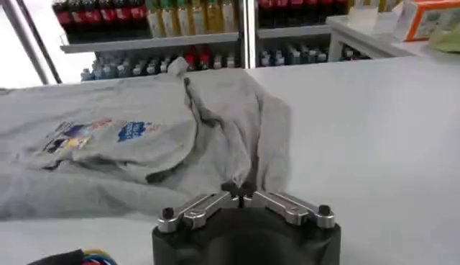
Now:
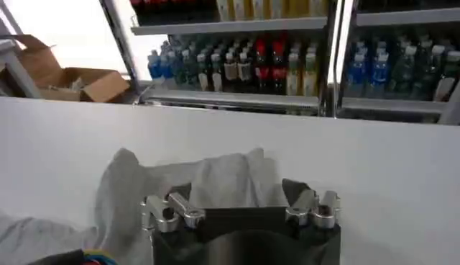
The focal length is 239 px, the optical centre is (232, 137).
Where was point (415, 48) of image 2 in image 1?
[299, 52]
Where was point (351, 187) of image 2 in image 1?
[268, 86]
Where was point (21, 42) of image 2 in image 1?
out of view
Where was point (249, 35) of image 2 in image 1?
[176, 52]
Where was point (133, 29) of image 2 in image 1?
[62, 47]
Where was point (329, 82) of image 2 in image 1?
hidden
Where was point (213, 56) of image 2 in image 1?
[148, 69]
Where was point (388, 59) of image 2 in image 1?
[284, 61]
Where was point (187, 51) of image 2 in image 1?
[122, 66]
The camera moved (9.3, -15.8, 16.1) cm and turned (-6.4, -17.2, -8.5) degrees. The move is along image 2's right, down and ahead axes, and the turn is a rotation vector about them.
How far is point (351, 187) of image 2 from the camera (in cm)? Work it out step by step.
Same point in image 1: (268, 86)
Lens distortion: small
Without the rotation = (268, 86) rotated by (6.4, 17.2, 8.5) degrees = (360, 63)
Shift in y = 63 − 187 = -124 px
Pixels from centre = 63 − 137 = -74 px
Depth = (focal length × move down − pixels from centre × move ahead) / shift = (239 × (-15.8) − (-74) × 16.1) / (-124) = (-3776.2 − (-1191.4)) / (-124) = -2584.8 / (-124) = 20.8 cm
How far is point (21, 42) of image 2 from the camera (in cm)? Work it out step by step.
Same point in image 1: out of view, so can't triangulate
Estimated depth ≈ 215.9 cm
